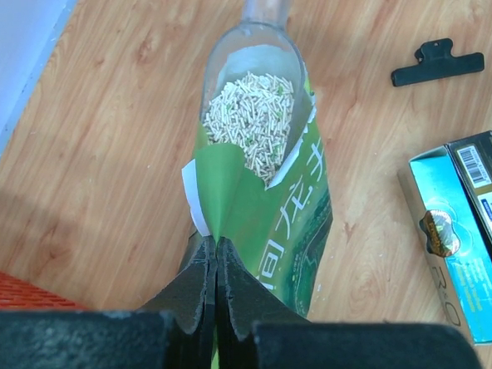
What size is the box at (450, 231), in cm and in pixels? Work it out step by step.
True span ≈ 18.9 cm
Opposite edges: (424, 154), (489, 342)
Span in pixels = √((489 − 424)² + (342 − 154)²) = 199 px
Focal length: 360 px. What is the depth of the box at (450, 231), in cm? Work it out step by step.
Distance = focal length × true span ÷ span in pixels = 360 × 18.9 ÷ 199 = 34.2 cm
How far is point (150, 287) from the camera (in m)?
0.453
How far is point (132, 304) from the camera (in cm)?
45.3
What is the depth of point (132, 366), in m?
0.030
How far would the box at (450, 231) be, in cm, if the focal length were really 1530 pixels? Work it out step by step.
Distance = focal length × true span ÷ span in pixels = 1530 × 18.9 ÷ 199 = 145.3 cm
